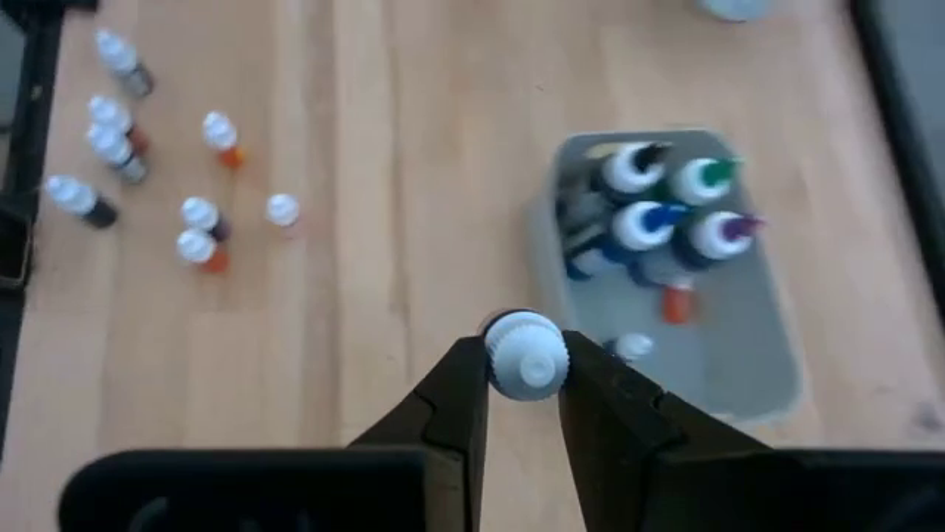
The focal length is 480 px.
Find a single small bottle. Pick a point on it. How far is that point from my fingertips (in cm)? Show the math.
Where the fingertips would meet: at (520, 350), depth ≈ 10.9 cm
Single small bottle: at (523, 355), depth ≈ 8.8 cm
Forward = object depth − fingertip depth = 8.8 − 10.9 = -2.1 cm
Right of the fingertips ≈ -0.2 cm
Down from the fingertips ≈ -0.3 cm
Distance = √(forward² + right² + down²) = √((-2.1)² + (-0.2)² + (-0.3)²) = 2.1 cm
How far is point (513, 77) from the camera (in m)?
0.40
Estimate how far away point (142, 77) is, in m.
0.32
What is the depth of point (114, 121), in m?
0.29
